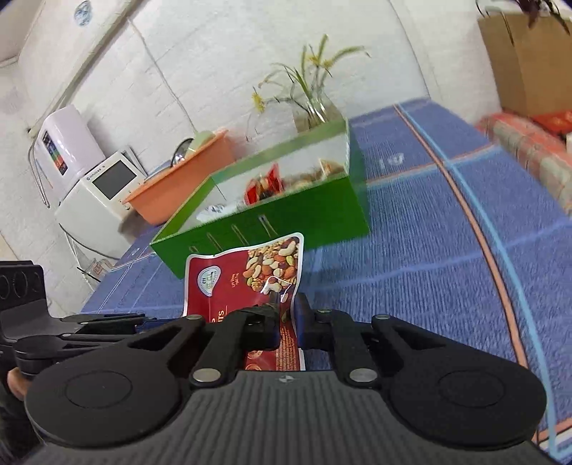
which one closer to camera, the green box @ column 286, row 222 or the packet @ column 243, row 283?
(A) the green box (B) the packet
(B)
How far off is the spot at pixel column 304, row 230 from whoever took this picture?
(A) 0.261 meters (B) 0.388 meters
(A)
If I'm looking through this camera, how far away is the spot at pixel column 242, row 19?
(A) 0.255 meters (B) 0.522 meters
(B)
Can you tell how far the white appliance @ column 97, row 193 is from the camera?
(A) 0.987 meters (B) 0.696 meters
(B)
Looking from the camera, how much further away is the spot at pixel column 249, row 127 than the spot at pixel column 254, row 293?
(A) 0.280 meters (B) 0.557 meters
(B)
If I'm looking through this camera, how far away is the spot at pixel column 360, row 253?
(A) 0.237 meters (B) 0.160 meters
(A)
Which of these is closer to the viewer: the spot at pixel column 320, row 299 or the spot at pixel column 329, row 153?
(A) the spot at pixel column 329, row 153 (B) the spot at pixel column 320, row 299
(B)
